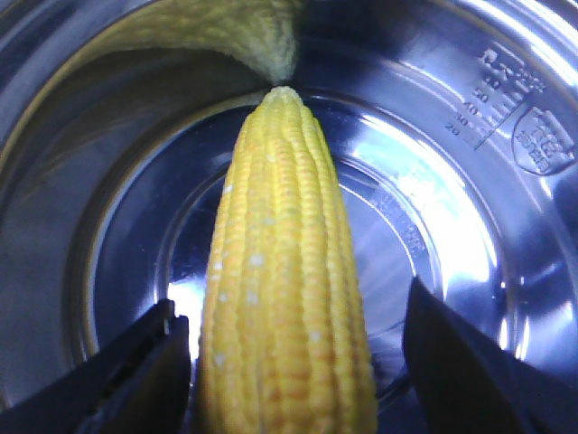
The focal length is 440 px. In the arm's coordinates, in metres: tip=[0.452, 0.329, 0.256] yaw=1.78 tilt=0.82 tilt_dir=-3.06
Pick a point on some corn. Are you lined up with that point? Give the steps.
Corn: at (285, 366)
Spot straight below the gripper: (297, 328)
Gap right in the picture ≈ -0.005 m
Gap up in the picture ≈ -0.011 m
Picture right, in the arm's axes = (cos(yaw), sin(yaw)) = (cos(1.78), sin(1.78)) = (-0.208, 0.978)
Picture up, in the arm's axes = (-sin(yaw), cos(yaw)) = (-0.978, -0.208)
Move = gap right · picture right + gap up · picture up = -0.005 · (-0.208, 0.978) + (-0.011) · (-0.978, -0.208) = (0.012, -0.003) m
Goal = tip + move = (0.452, 0.329) + (0.012, -0.003) = (0.464, 0.326) m
Length of the move = √(0.012² + (-0.003)²) = 0.012 m
Lined up (within 0.02 m)? 0.012 < 0.02, so yes
